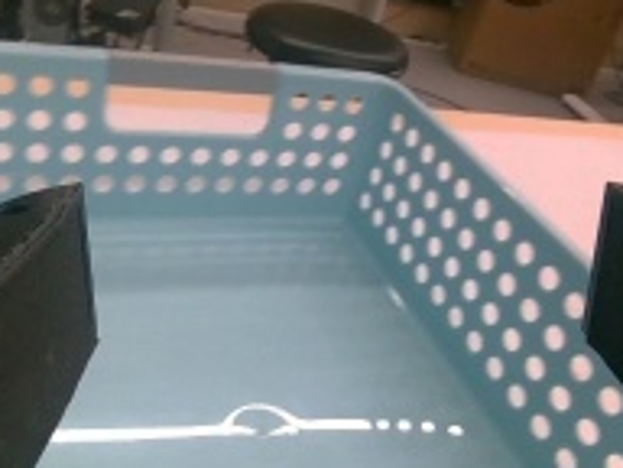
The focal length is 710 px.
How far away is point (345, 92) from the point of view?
35.2 cm

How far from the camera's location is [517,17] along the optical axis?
2633 millimetres

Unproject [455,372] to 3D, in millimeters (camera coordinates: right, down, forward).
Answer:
(63, 61, 316)

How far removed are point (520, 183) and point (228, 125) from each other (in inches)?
8.25

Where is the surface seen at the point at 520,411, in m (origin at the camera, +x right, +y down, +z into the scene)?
(0.083, 0.070, 0.285)

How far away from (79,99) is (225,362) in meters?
0.133

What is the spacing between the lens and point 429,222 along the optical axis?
33.4 centimetres

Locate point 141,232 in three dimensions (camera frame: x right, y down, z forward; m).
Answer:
(-0.084, -0.001, 0.343)

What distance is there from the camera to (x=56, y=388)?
8.7 centimetres

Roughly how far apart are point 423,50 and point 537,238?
268.7cm

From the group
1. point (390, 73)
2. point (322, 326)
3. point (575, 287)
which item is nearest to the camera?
point (575, 287)

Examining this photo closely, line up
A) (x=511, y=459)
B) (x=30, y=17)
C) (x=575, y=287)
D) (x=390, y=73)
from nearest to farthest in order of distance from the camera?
(x=575, y=287) < (x=511, y=459) < (x=390, y=73) < (x=30, y=17)

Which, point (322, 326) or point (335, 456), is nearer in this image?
point (335, 456)

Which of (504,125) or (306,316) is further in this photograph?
(504,125)

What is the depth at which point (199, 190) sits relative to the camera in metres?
0.356

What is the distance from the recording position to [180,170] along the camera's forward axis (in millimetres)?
346

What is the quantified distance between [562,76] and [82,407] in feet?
9.182

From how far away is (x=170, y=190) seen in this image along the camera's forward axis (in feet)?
1.148

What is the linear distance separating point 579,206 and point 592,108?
242.6cm

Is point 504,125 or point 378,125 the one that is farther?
point 504,125

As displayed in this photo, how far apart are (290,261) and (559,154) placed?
304 mm

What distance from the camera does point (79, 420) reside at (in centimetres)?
24.7

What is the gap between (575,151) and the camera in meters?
0.582
